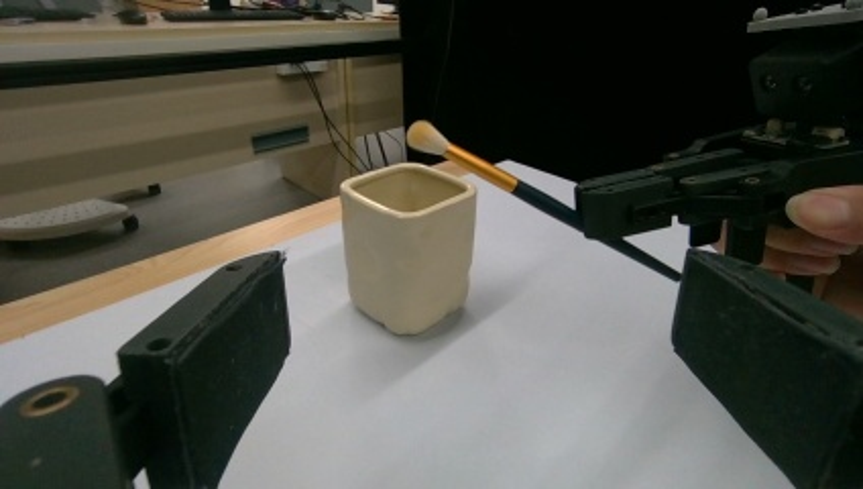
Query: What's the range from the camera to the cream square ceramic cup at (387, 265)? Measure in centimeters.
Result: 30.5 cm
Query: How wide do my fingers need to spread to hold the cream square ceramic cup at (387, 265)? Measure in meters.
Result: 0.094 m
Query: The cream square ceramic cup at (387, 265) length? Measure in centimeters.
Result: 13.4 cm
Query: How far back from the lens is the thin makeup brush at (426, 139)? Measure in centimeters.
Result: 18.0 cm
